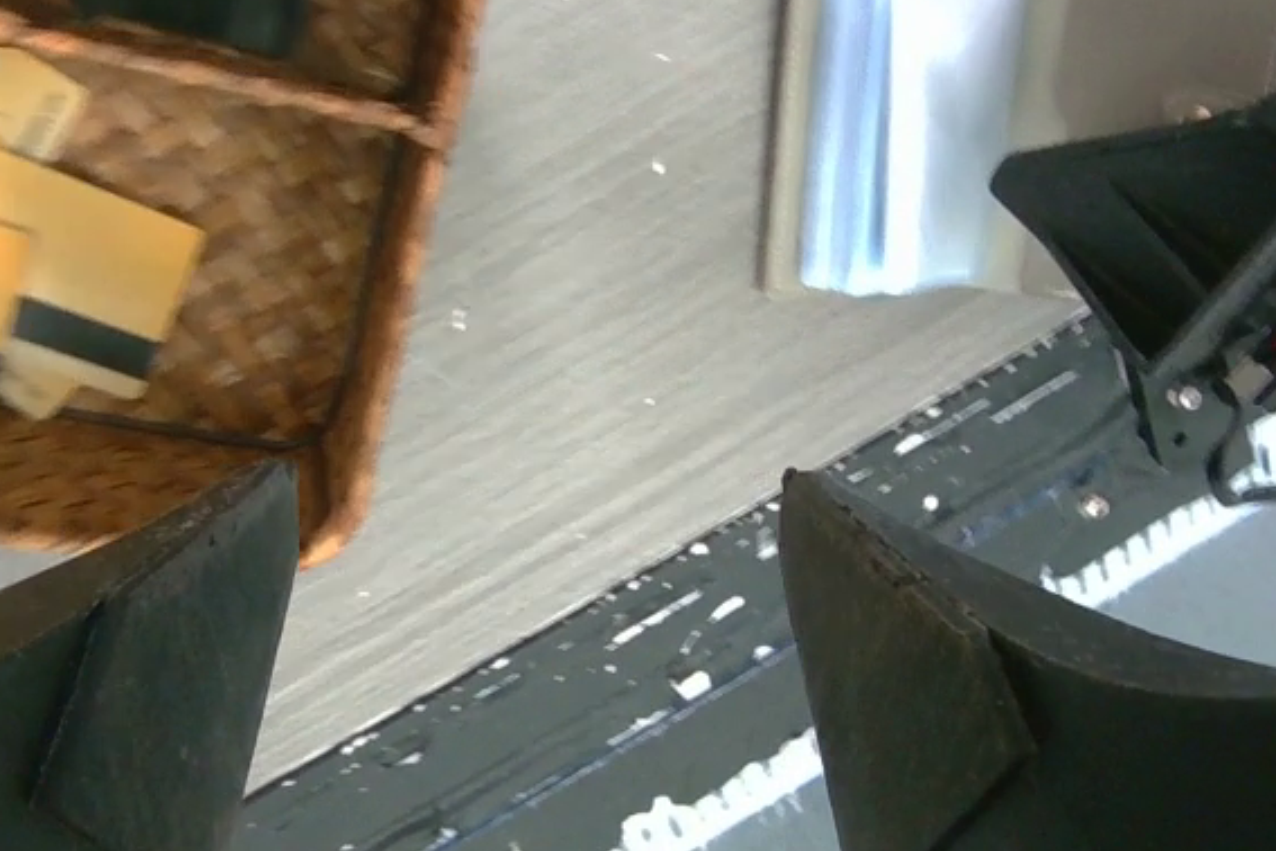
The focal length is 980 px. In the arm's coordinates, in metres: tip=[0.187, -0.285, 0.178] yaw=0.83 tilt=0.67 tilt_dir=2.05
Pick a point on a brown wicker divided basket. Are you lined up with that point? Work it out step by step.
Brown wicker divided basket: pixel (289, 151)
Going straight down, the gripper lands at: (407, 299)
Gap right in the image ≈ -0.033 m
Gap up in the image ≈ 0.045 m
Image right, in the arm's axes = (cos(yaw), sin(yaw)) = (cos(0.83), sin(0.83)) = (0.675, 0.738)
Image up, in the arm's axes = (-sin(yaw), cos(yaw)) = (-0.738, 0.675)
Move = gap right × image right + gap up × image up = -0.033 × (0.675, 0.738) + 0.045 × (-0.738, 0.675) = (-0.055, 0.006) m
Target = tip + move = (0.187, -0.285) + (-0.055, 0.006) = (0.132, -0.279) m
Length of the move = √((-0.055)² + 0.006²) = 0.055 m
Lined up (within 0.02 m)? 0.055 ≥ 0.02, so no
